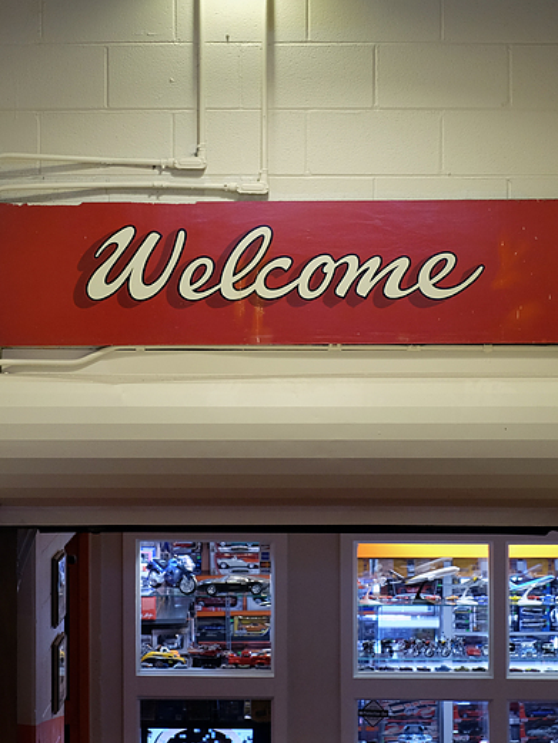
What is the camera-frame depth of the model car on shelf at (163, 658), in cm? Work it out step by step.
Edge pixels: (140, 658), (186, 658)
Real size across the line of sight ≈ 29.3 cm
Size in the image = 186 − 140 = 46 px
Focal length ≈ 1170 px
Depth = focal length × real size / size in the image = 1170 × 29.3 / 46 = 745.2 cm
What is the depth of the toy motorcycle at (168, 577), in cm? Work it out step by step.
Edge pixels: (148, 575), (194, 575)
Real size across the line of sight ≈ 30.8 cm
Size in the image = 194 − 148 = 46 px
Depth = focal length × real size / size in the image = 1170 × 30.8 / 46 = 783.4 cm
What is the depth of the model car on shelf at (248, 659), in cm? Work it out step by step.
Edge pixels: (224, 657), (271, 658)
Real size across the line of sight ≈ 30.3 cm
Size in the image = √((271 − 224)² + (658 − 657)²) = 47 px
Depth = focal length × real size / size in the image = 1170 × 30.3 / 47 = 754.3 cm
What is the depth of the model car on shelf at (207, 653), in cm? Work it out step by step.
Edge pixels: (188, 654), (225, 654)
Real size across the line of sight ≈ 24.0 cm
Size in the image = 225 − 188 = 37 px
Depth = focal length × real size / size in the image = 1170 × 24.0 / 37 = 758.9 cm
